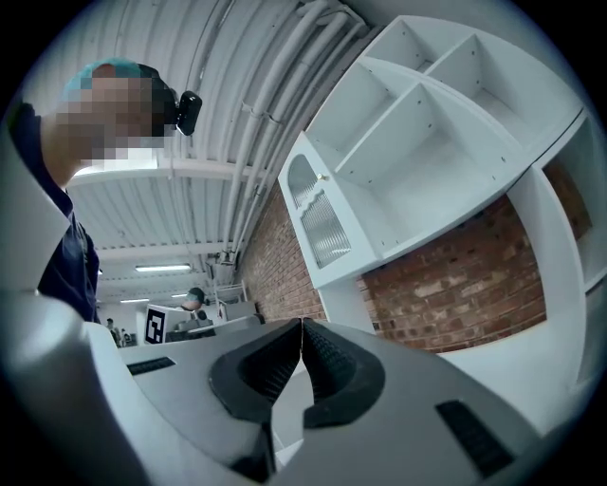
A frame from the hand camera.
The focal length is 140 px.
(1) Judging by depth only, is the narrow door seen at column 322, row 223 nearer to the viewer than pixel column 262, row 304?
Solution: Yep.
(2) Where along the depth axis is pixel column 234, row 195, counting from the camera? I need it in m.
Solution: Roughly 1.50 m.
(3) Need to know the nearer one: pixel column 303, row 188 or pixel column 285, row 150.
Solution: Pixel column 303, row 188.
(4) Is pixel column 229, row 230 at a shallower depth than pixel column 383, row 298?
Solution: Nope.
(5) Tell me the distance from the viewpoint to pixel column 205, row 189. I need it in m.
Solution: Roughly 1.69 m.
